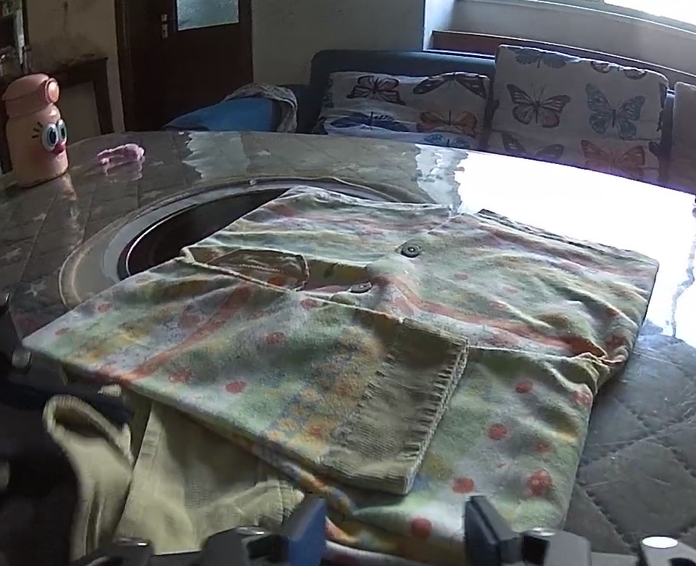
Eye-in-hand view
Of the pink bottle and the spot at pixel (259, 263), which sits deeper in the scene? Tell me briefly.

I think the pink bottle.

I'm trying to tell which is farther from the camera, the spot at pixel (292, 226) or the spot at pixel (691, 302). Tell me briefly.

The spot at pixel (292, 226) is farther.

